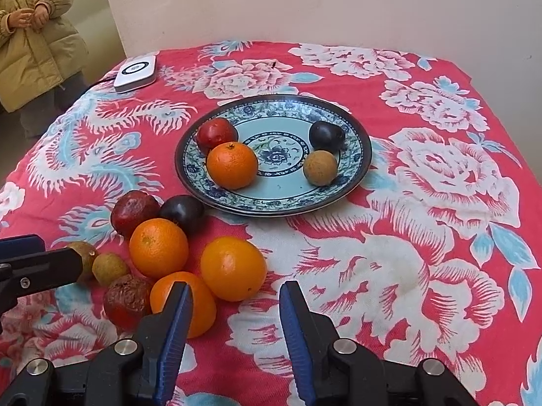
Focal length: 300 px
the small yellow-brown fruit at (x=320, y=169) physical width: 2.3 centimetres
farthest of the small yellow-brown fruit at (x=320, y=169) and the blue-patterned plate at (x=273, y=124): the blue-patterned plate
